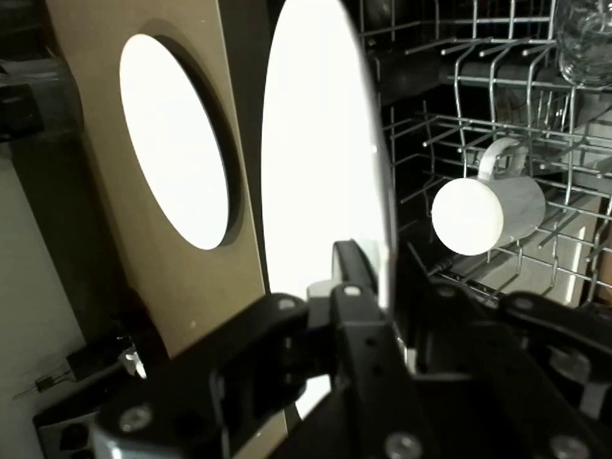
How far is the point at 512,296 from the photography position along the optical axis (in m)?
0.129

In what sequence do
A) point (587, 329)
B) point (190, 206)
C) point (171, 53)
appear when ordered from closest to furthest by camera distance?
point (587, 329)
point (171, 53)
point (190, 206)

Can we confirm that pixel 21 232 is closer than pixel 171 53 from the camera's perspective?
No

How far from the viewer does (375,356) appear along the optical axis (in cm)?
9.4

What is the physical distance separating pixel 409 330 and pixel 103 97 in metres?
0.582

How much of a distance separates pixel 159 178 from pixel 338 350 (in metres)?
0.438

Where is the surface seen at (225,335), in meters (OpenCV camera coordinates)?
(-0.019, 0.024, 0.107)

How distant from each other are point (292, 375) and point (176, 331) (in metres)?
0.708

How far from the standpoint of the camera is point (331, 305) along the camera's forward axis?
0.124 m

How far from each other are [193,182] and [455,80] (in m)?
0.311

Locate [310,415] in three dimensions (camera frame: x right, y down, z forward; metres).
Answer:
(0.001, 0.035, 0.088)

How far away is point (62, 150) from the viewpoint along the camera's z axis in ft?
2.660

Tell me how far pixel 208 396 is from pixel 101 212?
0.874 meters

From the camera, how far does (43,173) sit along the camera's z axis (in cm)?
80.9

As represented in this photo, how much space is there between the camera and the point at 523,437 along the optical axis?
0.247 feet

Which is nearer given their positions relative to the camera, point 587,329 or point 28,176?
point 587,329

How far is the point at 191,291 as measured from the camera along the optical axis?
622 mm

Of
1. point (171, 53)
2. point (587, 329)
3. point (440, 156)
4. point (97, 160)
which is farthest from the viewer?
point (97, 160)

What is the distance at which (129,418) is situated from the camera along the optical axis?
8.2 cm

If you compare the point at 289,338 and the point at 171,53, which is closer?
the point at 289,338

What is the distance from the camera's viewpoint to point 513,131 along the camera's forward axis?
1.725ft

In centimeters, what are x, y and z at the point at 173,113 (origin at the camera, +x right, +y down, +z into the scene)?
(-11.9, -10.4, 41.5)
